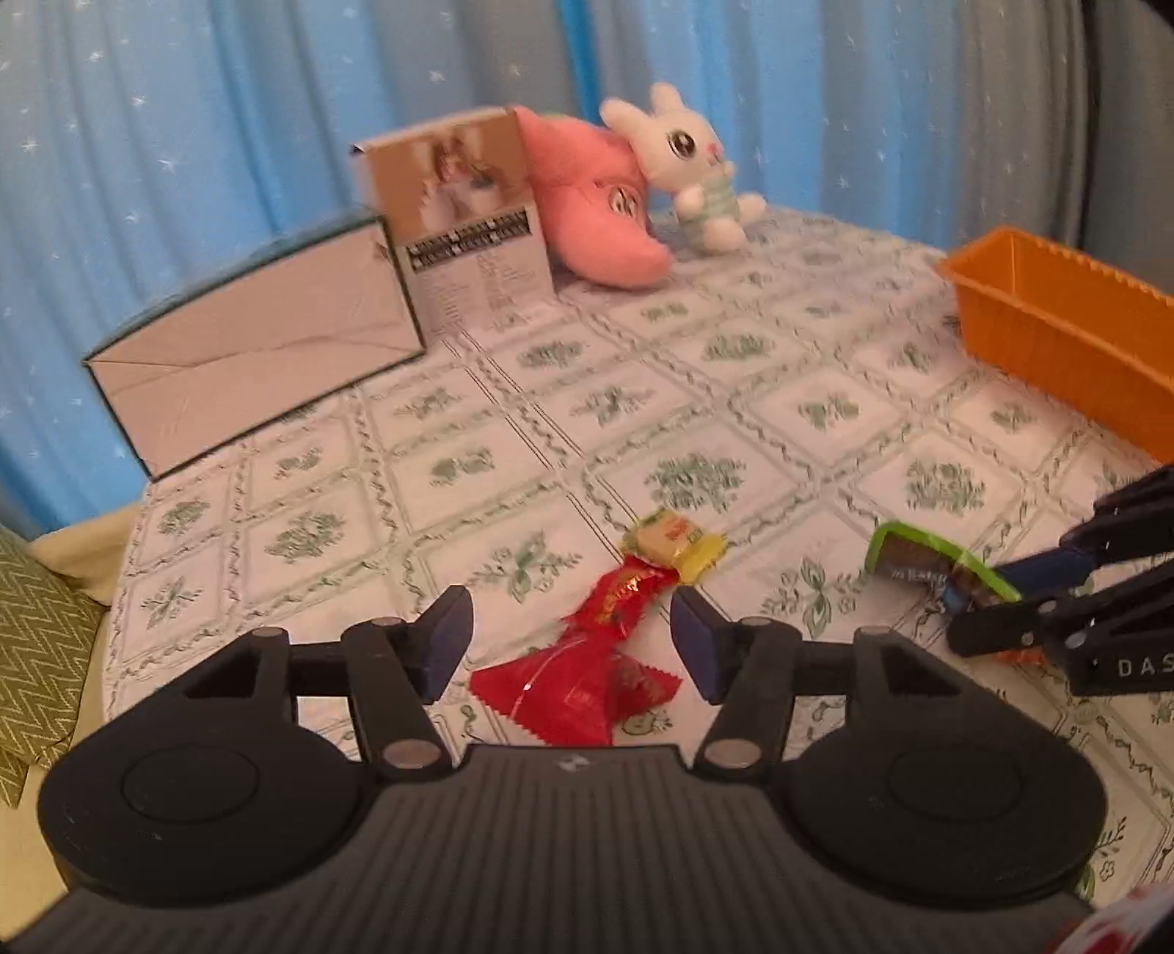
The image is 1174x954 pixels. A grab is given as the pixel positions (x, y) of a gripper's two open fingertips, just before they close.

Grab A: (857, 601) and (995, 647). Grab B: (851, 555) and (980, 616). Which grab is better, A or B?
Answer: B

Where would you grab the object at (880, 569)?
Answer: [[828, 545], [999, 633]]

